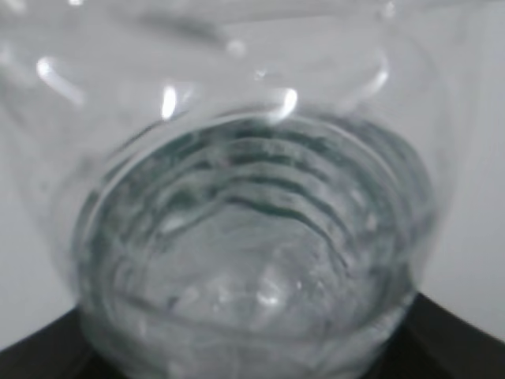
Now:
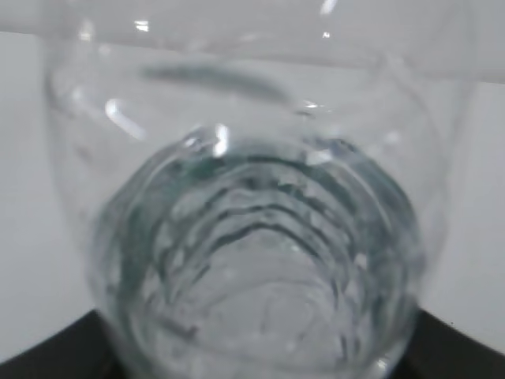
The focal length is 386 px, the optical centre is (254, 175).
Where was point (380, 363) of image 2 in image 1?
on the gripper
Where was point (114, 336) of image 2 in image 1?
on the gripper
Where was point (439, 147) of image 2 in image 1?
out of view
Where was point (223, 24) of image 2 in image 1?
out of view
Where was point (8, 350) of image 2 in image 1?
out of view
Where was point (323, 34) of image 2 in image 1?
out of view
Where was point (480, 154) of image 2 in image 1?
out of view
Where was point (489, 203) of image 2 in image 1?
out of view
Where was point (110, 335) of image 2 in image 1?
on the gripper
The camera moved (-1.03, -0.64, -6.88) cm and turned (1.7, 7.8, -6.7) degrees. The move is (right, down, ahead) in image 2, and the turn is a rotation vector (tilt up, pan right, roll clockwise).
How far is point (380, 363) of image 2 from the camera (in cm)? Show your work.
Match in image 1: it moves with the camera, so can't triangulate
Estimated depth ≈ 7.1 cm
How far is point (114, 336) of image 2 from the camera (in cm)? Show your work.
Match in image 1: it moves with the camera, so can't triangulate
Estimated depth ≈ 7.2 cm
